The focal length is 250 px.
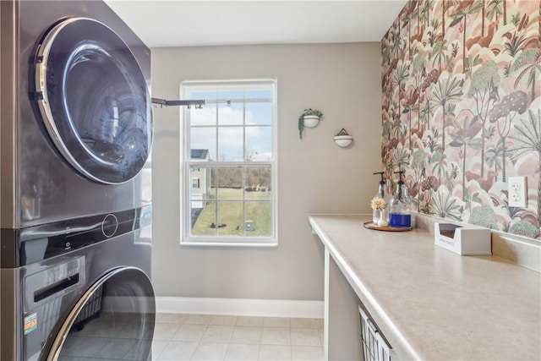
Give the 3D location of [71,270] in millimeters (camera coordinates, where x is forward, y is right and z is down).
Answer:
(723, -582, 264)

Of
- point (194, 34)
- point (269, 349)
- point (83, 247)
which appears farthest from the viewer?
point (194, 34)

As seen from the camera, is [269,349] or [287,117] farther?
[287,117]

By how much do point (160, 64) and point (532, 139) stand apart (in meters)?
2.56

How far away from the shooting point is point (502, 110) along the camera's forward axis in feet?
3.30

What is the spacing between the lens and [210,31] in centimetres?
204

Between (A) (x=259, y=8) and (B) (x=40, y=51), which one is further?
(A) (x=259, y=8)

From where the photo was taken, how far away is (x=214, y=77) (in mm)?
2262

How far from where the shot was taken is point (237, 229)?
2.32m

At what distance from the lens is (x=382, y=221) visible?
1.57 meters

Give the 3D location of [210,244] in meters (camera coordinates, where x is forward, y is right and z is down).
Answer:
(2.25, -0.54, 0.58)

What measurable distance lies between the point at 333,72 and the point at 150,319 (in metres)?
2.23

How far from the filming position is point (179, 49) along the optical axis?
7.43ft

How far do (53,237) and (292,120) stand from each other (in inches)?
73.5

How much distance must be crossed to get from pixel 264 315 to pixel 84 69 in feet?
7.02

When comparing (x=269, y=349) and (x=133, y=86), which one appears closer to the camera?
(x=133, y=86)

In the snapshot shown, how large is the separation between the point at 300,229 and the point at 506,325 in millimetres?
1711

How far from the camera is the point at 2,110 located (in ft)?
1.92

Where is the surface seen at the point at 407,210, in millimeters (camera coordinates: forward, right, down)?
(1572, 874, 194)

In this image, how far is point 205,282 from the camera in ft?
7.38

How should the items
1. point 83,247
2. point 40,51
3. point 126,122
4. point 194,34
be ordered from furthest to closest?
point 194,34
point 126,122
point 83,247
point 40,51

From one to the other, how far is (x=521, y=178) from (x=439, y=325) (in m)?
0.77

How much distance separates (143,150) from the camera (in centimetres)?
108
